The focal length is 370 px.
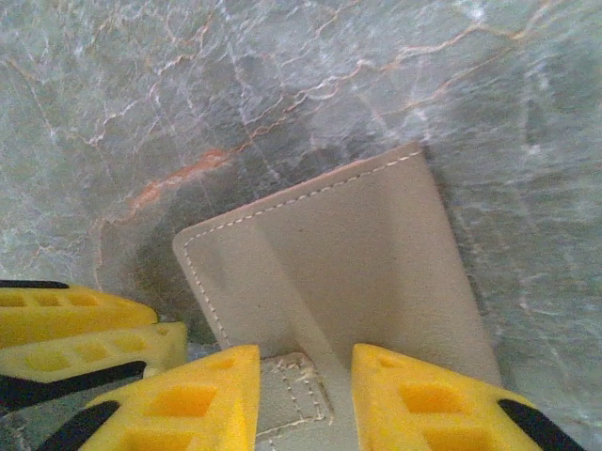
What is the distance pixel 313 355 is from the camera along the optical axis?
101mm

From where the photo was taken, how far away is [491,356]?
0.295 feet

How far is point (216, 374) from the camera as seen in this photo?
7.4 centimetres

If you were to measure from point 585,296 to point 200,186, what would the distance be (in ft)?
0.358

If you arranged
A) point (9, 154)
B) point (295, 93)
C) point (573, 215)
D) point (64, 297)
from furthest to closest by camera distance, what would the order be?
point (9, 154)
point (64, 297)
point (295, 93)
point (573, 215)

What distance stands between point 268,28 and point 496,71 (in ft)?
0.189

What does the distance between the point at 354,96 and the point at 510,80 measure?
34 mm

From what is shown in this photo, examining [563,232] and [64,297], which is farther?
[64,297]

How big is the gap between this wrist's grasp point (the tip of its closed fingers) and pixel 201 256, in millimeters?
42

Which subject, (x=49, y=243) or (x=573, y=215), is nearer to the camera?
(x=573, y=215)

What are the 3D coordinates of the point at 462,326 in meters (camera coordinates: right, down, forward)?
(0.038, 0.025, 0.089)

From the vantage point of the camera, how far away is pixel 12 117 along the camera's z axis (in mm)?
161

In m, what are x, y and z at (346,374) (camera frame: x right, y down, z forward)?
(0.011, 0.041, 0.099)

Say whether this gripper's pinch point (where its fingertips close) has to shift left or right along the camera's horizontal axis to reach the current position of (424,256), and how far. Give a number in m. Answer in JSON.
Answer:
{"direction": "right", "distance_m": 0.028}

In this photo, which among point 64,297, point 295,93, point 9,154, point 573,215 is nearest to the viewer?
point 573,215

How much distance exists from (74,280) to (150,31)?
122mm

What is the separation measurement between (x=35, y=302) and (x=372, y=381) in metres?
0.120

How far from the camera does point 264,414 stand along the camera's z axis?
107 millimetres

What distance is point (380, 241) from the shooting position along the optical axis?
90mm

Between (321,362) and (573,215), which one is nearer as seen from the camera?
(573,215)

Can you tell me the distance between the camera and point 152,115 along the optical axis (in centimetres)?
12.4

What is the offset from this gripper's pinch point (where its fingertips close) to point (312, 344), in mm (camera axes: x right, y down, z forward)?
(2, -2, 7)

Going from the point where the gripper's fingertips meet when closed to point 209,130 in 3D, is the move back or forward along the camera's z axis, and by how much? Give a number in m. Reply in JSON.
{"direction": "forward", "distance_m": 0.021}

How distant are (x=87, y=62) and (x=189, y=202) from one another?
0.064m

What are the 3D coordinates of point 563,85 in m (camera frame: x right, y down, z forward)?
(0.052, -0.027, 0.073)

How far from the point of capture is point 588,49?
7.0 cm

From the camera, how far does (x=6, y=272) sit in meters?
0.204
